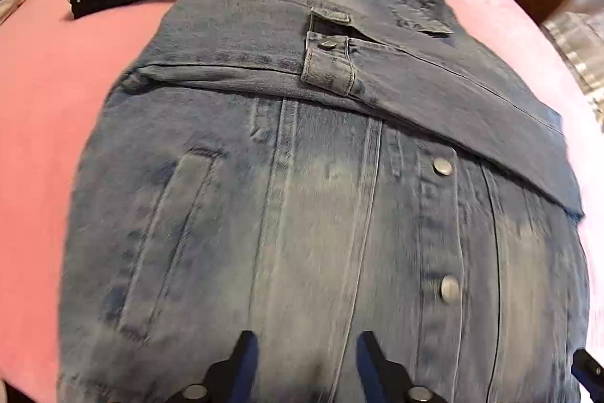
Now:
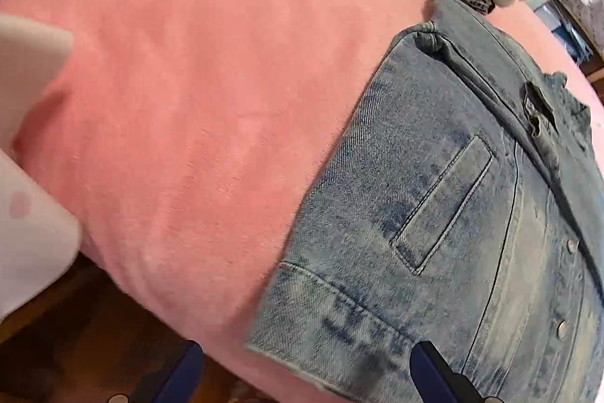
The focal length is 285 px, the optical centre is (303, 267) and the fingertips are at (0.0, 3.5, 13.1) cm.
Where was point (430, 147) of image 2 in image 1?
[120, 221]
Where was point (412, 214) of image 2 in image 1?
[127, 292]
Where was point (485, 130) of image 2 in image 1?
[204, 132]
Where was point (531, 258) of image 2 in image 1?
[324, 240]
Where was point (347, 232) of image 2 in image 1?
[85, 337]
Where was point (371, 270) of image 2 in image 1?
[104, 360]
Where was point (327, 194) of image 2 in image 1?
[64, 318]
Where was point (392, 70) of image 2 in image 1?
[81, 167]
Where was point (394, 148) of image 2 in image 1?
[89, 250]
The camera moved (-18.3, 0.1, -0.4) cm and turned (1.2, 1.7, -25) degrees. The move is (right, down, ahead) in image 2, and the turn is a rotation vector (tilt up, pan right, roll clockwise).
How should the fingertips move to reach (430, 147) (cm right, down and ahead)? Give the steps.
Same point in image 1: (120, 221)
Lens distortion: too large to triangulate
Estimated depth ≈ 16.4 cm
Right of the camera ≈ 8.5 cm
Down from the camera ≈ -8.0 cm
Offset = (right, down, depth) − fingertips = (8.5, -8.0, 16.4) − (0.0, 3.5, 13.1) = (8.5, -11.5, 3.3) cm
If I closed now, would that point be between the fingertips? no
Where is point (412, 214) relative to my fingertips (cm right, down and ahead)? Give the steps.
Same point in image 1: (127, 292)
Lens distortion: too large to triangulate
Estimated depth ≈ 15.7 cm
Right of the camera ≈ 6.4 cm
Down from the camera ≈ -3.1 cm
Offset = (right, down, depth) − fingertips = (6.4, -3.1, 15.7) − (0.0, 3.5, 13.1) = (6.4, -6.6, 2.6) cm
If I closed now, would that point be between the fingertips? no
